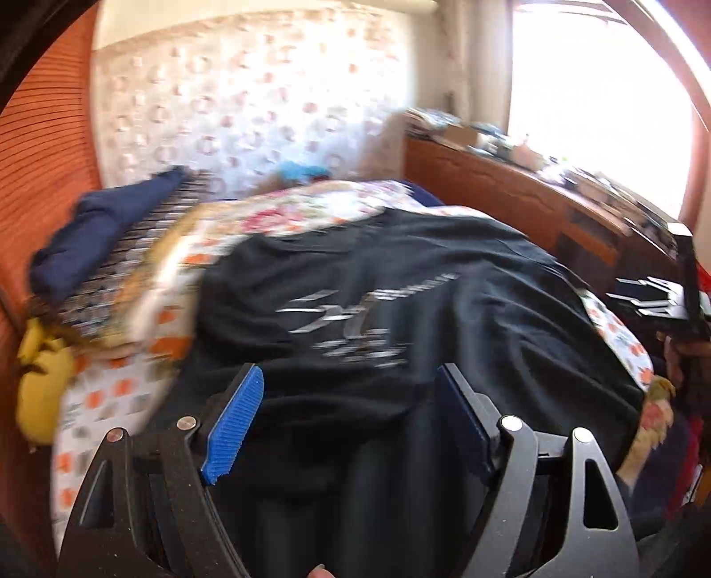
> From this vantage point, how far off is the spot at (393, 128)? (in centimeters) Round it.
Approximately 184 centimeters.
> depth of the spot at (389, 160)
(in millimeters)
Around 1997 millimeters.
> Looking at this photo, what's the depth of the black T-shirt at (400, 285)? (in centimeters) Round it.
28 centimeters from the camera.
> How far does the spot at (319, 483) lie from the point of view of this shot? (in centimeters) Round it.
13 centimeters or so.
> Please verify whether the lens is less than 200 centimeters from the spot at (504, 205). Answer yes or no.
Yes
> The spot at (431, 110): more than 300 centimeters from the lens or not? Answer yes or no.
No
